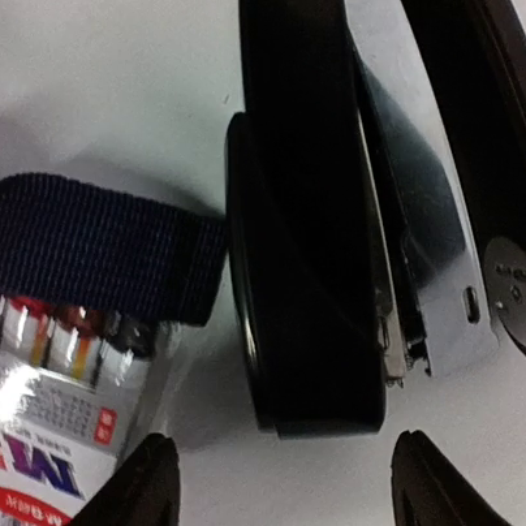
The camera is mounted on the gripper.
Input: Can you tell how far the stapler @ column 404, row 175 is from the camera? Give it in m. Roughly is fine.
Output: approximately 0.08 m
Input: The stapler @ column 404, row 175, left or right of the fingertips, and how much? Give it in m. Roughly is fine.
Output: right by 0.02 m
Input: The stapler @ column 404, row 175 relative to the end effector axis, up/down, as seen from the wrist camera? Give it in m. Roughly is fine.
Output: up by 0.06 m
